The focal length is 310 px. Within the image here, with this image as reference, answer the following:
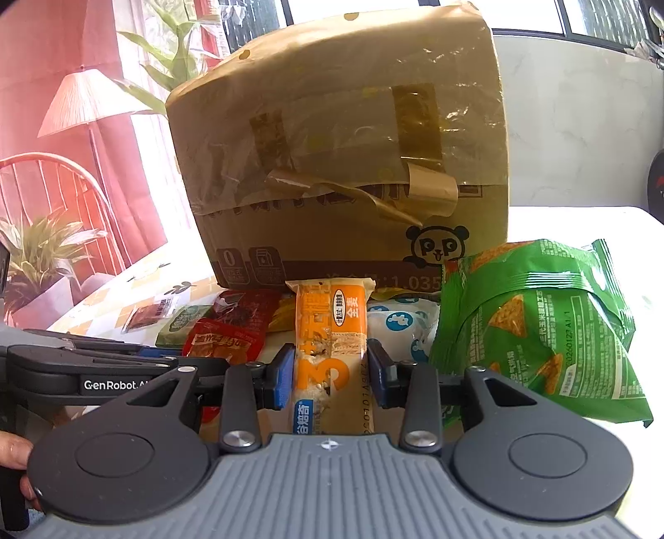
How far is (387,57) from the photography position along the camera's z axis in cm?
15.9

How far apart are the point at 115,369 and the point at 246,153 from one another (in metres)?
0.19

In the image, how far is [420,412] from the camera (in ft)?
0.22

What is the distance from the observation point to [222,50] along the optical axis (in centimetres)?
69.4

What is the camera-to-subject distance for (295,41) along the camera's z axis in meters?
0.17

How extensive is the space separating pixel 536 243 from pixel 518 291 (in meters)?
0.03

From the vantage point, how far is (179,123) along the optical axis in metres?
0.24

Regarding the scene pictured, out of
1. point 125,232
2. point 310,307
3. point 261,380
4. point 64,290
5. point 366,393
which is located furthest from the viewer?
point 125,232

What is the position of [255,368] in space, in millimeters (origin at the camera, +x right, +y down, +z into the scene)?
(-25, 31, 97)

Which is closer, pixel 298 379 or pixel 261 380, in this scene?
pixel 261 380

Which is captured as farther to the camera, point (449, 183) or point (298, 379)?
point (449, 183)

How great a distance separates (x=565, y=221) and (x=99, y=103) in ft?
2.72

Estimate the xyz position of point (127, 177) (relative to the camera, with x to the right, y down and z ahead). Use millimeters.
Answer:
(-420, -201, 523)

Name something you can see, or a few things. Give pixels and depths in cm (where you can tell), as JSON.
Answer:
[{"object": "red chair", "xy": [54, 195]}, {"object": "green chip bag", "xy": [535, 328], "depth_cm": 10.8}, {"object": "white-and-blue packet", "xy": [399, 324], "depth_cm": 18.3}, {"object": "taped box", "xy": [345, 166], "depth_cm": 21.0}, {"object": "orange cereal bar", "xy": [332, 332], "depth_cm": 13.9}]

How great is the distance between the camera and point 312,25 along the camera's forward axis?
0.542ft

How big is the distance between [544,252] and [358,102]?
0.15m

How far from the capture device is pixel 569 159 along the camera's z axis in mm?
1092

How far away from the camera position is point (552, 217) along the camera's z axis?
340 millimetres
